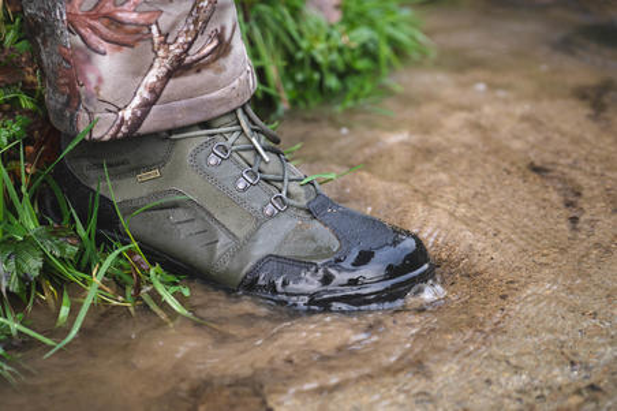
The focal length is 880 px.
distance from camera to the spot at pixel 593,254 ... 28in
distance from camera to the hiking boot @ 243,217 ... 26in
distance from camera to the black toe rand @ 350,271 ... 26in
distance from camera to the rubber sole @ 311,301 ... 26in
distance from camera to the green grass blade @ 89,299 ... 25in
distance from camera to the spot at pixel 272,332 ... 25in
